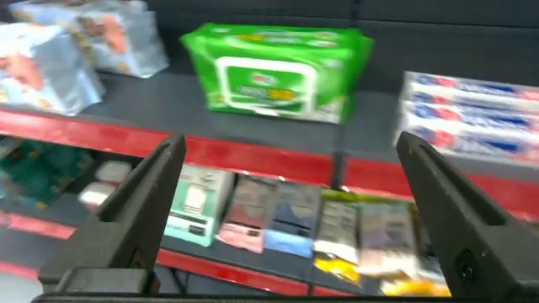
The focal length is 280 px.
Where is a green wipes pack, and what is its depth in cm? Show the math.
Location: (278, 71)
Edges: (196, 70), (357, 76)
Apparent size = √((357 − 196)² + (76 − 70)²) = 161 px
Physical size ≈ 19.6 cm
Distance = focal length × physical size ÷ apparent size = 280 × 19.6 ÷ 161 = 34.1 cm
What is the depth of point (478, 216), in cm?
8.4
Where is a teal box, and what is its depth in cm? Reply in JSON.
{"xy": [205, 183], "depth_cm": 70.3}
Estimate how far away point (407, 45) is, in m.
0.502
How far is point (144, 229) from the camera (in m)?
0.086
